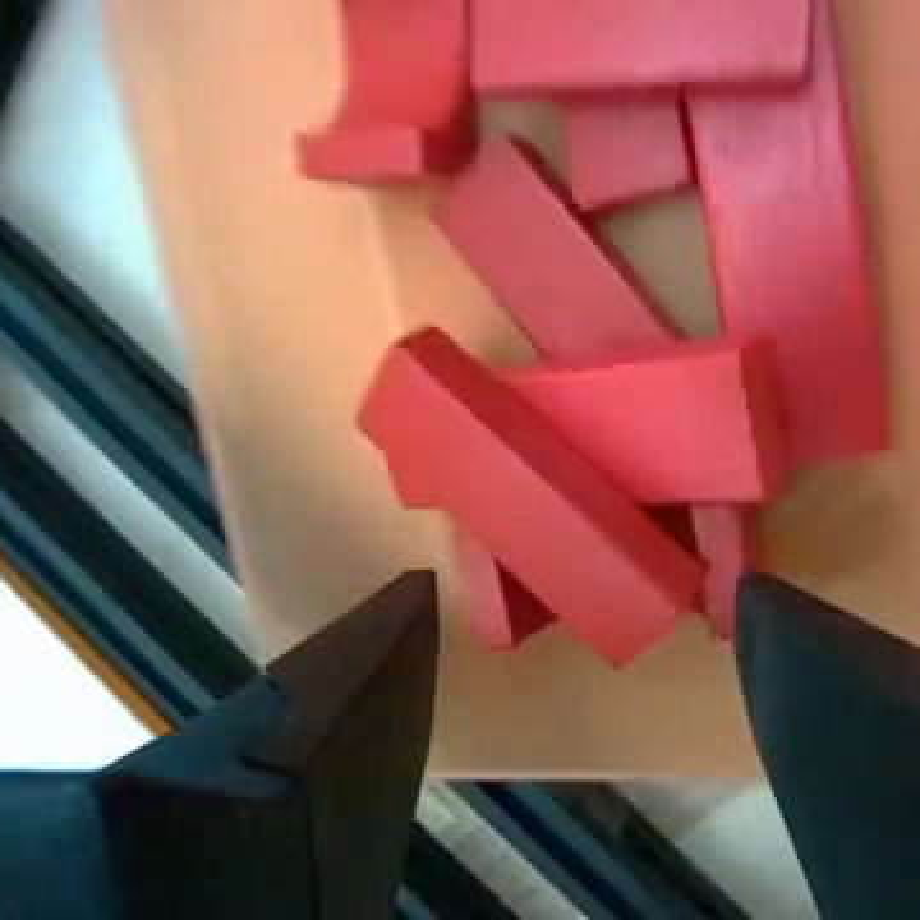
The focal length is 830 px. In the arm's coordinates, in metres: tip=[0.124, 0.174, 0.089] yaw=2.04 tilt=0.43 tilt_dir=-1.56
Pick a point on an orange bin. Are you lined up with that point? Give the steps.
Orange bin: pixel (205, 384)
Going straight down, the gripper lands at: (683, 519)
Gap right in the picture ≈ -0.080 m
Gap up in the picture ≈ 0.027 m
Picture right, in the arm's axes = (cos(yaw), sin(yaw)) = (cos(2.04), sin(2.04)) = (-0.452, 0.892)
Picture up, in the arm's axes = (-sin(yaw), cos(yaw)) = (-0.892, -0.452)
Move = gap right × picture right + gap up × picture up = -0.080 × (-0.452, 0.892) + 0.027 × (-0.892, -0.452) = (0.012, -0.084) m
Goal = tip + move = (0.124, 0.174) + (0.012, -0.084) = (0.136, 0.090) m
Length of the move = √(0.012² + (-0.084)²) = 0.085 m
Lined up (within 0.02 m)? 0.085 ≥ 0.02, so no
